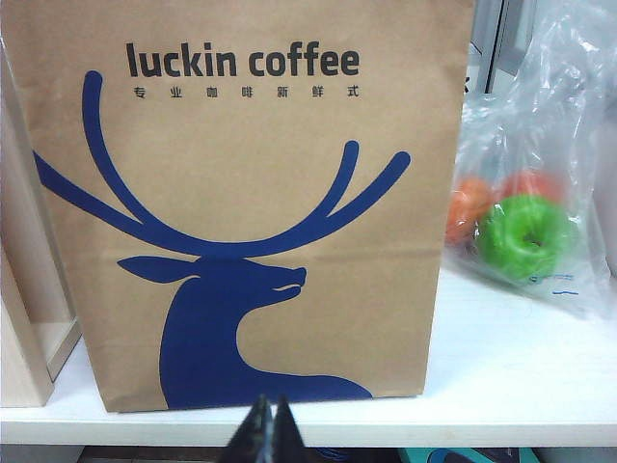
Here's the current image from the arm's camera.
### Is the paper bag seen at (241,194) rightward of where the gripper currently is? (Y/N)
N

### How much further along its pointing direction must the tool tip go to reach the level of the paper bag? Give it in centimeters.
13.9

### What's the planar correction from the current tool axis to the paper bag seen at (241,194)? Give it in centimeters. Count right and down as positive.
[-3.1, 2.0]

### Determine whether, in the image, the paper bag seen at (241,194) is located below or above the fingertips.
above

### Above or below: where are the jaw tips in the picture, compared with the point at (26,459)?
above

